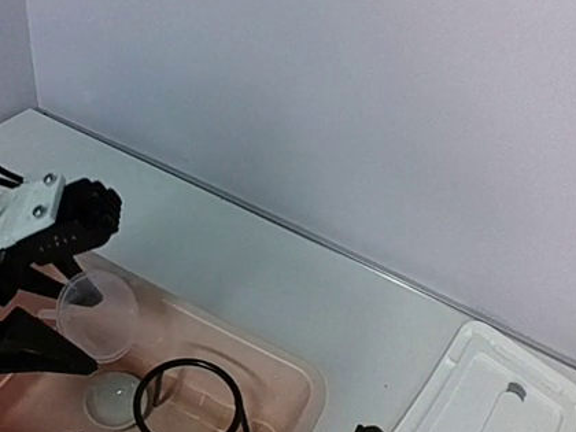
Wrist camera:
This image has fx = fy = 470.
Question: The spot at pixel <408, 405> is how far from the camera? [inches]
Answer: 19.6 in

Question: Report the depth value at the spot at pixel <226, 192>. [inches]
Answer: 29.1 in

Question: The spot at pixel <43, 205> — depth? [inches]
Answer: 8.0 in

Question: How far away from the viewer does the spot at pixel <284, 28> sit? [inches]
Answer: 21.6 in

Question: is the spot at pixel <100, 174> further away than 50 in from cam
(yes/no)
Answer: no

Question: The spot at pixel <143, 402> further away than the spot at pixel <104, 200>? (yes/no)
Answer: yes

